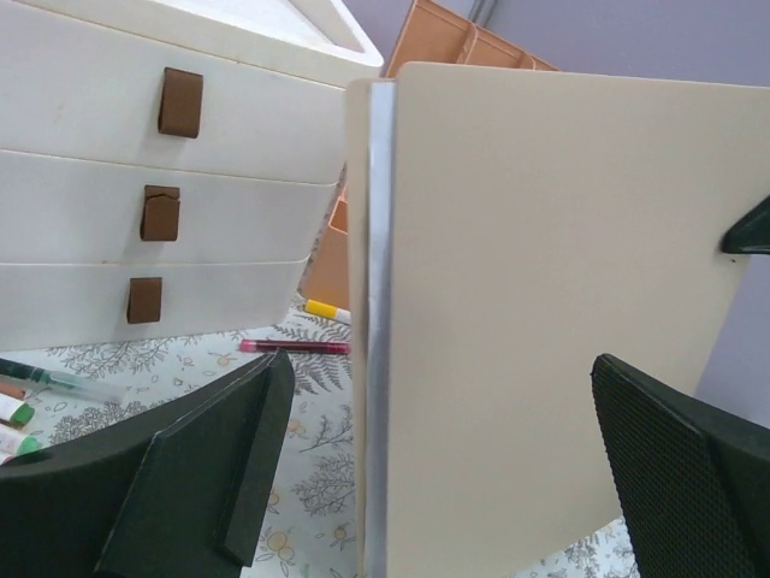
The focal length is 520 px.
Prompt: Would panning the wrist camera slightly left bring the beige folder near column 580, row 180 nearer the image centre?
Options: no | yes
Response: no

Prompt: If the arm carries something sideways from the beige folder near column 580, row 180 to the yellow-ended marker near column 314, row 307, which direction does it move across the picture, right or left?
Options: right | left
Response: left

Prompt: If the lens is focused on the yellow-ended marker near column 314, row 307, should I tell the photographer to turn the focus farther or nearer to sharpen the beige folder near column 580, row 180?
Options: nearer | farther
Response: nearer

